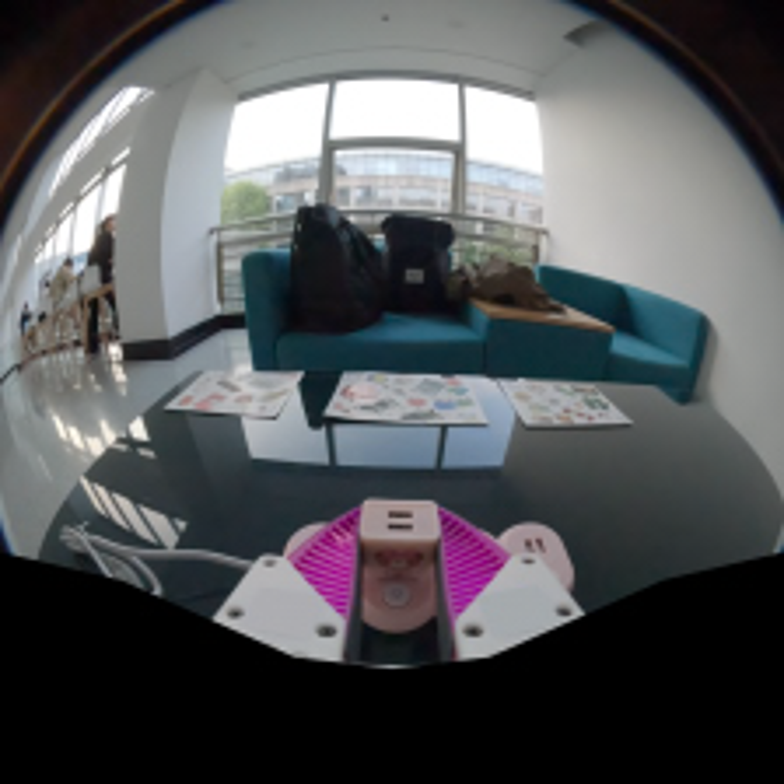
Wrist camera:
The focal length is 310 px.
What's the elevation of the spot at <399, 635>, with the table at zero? It's 0.0 centimetres up.
